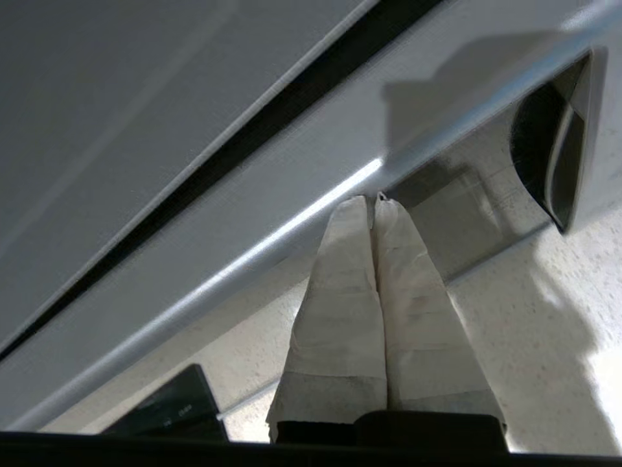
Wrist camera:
What distance separates the spot at (518,392) from the camera in cm? Tell me briefly.
Answer: Close to 32.4 centimetres.
What distance separates the spot at (488,364) from the camera in cm? Tell me briefly.
Answer: Close to 34.0 centimetres.
What distance separates the spot at (591,414) from the camera in cm? Tell me briefly.
Answer: Close to 29.8 centimetres.
